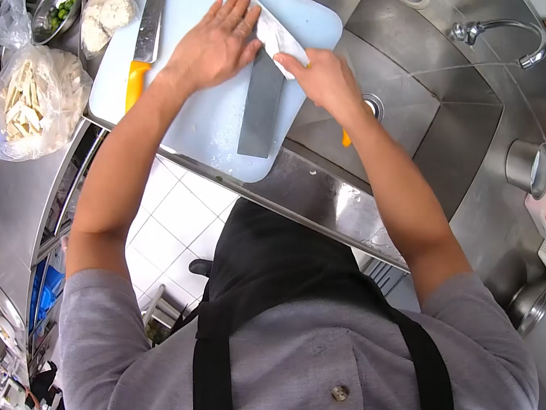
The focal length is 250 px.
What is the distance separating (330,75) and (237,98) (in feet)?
0.520

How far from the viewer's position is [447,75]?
55.5cm

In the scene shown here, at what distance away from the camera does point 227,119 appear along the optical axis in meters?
0.386

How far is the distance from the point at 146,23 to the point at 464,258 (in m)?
0.605

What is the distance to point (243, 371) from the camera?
152mm

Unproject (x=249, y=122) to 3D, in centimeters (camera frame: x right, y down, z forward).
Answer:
(-3.8, -12.6, 36.8)

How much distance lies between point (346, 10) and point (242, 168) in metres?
0.356

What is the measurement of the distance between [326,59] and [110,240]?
0.345 m

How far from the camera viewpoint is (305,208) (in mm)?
480

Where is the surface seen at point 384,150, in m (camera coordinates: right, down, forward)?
(0.140, -0.068, 0.284)

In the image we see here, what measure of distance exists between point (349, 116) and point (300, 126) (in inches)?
17.34

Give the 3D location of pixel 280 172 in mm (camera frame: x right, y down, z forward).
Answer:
(14, -59, 451)

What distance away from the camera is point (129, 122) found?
0.795ft

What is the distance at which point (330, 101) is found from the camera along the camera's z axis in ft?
0.972

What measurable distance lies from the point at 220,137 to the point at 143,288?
5.516 ft

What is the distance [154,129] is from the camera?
25.8cm

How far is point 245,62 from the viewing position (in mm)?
306

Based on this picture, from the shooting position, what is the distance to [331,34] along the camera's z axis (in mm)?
337
